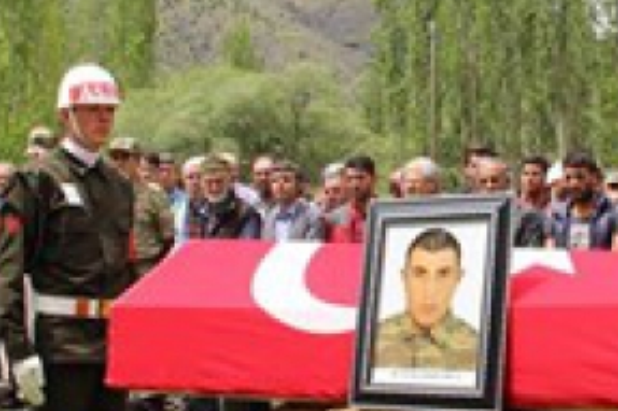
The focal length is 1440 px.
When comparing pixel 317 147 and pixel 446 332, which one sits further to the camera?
pixel 317 147

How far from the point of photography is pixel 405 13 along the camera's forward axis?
143 feet

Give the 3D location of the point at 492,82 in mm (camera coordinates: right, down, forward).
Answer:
(4968, -3339, 38738)

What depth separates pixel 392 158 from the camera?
4477 cm

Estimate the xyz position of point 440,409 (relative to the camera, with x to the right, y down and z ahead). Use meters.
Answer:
(0.40, 0.62, 4.35)

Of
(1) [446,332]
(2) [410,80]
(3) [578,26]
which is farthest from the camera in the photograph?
(2) [410,80]

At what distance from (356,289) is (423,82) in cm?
3928

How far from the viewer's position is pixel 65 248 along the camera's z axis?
6184 millimetres

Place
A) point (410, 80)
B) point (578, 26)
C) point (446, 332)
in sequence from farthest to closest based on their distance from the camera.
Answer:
1. point (410, 80)
2. point (578, 26)
3. point (446, 332)

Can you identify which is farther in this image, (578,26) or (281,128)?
(281,128)

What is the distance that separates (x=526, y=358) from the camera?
14.0 feet

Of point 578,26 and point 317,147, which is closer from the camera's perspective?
point 578,26

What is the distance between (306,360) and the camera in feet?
15.4

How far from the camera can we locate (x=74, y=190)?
20.3 feet

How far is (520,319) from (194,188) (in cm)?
820

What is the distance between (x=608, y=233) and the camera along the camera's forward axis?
31.8 ft

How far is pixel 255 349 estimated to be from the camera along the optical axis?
4.73 meters

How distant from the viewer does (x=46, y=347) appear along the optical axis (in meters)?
6.06

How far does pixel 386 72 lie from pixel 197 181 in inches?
1441

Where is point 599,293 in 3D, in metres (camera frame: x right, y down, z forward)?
(0.85, 0.26, 4.16)

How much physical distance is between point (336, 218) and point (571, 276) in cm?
645

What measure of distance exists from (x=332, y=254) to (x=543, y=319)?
0.94 meters

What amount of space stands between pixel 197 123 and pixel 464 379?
39.1 m
